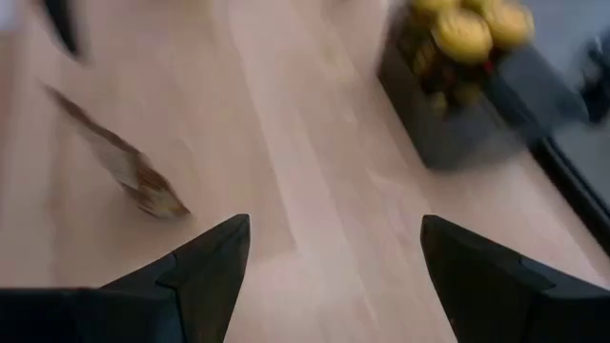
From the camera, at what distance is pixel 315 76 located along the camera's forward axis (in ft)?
1.251

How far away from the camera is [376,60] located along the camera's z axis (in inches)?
16.15

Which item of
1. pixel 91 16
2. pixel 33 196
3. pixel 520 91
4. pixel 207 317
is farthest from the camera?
pixel 91 16

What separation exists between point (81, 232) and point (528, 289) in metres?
0.305

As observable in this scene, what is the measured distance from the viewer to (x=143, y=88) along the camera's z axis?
1.115 feet

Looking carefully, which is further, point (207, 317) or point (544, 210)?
point (544, 210)

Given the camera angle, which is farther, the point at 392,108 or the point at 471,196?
the point at 392,108

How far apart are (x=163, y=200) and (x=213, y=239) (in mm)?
180

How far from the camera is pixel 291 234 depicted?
0.278 metres

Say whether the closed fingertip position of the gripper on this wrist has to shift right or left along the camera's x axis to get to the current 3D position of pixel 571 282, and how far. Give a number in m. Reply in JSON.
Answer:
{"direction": "right", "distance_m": 0.043}

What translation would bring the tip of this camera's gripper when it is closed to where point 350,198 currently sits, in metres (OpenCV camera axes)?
(0.032, 0.007, 0.195)

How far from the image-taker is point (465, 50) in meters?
0.271

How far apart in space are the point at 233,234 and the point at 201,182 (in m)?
0.222

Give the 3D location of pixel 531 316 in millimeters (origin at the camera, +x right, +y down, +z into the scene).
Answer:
(45, 29, 61)

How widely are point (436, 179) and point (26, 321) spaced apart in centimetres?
33.8

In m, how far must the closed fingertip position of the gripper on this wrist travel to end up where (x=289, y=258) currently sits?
0.170

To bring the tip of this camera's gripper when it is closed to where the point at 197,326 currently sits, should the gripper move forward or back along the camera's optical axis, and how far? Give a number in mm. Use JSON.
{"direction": "back", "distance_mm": 42}

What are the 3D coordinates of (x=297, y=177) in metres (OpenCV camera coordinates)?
(-0.009, 0.005, 0.308)

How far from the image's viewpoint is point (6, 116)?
0.988ft

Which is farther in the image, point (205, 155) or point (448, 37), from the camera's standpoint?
point (205, 155)

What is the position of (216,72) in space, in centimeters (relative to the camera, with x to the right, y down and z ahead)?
(-10.6, -11.8, 36.4)

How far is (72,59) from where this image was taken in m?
0.352

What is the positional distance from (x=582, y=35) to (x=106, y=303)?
8.748ft

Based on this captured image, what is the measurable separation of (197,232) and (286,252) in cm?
7.9

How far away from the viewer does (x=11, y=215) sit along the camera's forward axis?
0.840 ft

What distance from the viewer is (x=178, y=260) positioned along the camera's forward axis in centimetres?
6.9

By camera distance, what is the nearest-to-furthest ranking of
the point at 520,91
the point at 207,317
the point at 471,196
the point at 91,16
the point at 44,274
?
1. the point at 207,317
2. the point at 44,274
3. the point at 471,196
4. the point at 520,91
5. the point at 91,16
